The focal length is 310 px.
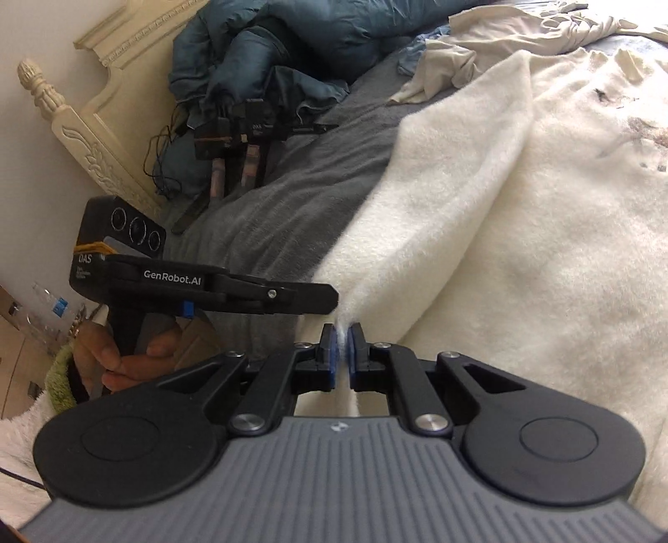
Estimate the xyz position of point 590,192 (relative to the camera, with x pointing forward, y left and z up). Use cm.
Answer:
(17.6, -19.2, 5.1)

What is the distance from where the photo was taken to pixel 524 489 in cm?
3.4

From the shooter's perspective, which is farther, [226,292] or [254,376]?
[226,292]

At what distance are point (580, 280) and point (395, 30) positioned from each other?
0.820 m

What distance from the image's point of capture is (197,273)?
16.4 cm

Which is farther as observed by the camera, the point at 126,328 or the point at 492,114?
the point at 492,114

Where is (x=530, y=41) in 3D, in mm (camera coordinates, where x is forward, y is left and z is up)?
(348, -319, 364)

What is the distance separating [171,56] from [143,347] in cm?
103.0

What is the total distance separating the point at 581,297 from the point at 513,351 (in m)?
0.055

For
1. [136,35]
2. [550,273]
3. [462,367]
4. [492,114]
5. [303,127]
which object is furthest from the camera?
[136,35]

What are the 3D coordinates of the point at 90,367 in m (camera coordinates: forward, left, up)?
(0.171, 0.192, -0.083)

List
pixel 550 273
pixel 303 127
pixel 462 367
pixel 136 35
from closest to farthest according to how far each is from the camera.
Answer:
pixel 462 367, pixel 550 273, pixel 303 127, pixel 136 35

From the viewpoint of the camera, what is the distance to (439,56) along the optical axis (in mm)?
423

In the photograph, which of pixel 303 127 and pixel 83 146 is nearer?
pixel 303 127

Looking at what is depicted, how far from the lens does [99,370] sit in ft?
0.569

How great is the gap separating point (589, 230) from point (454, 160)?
0.473ft

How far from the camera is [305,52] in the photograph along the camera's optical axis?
0.645 metres

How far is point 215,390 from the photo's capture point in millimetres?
66

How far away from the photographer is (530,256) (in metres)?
0.180

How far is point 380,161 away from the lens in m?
0.358

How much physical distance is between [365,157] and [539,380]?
334mm

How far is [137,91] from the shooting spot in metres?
0.740

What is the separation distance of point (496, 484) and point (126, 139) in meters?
1.104
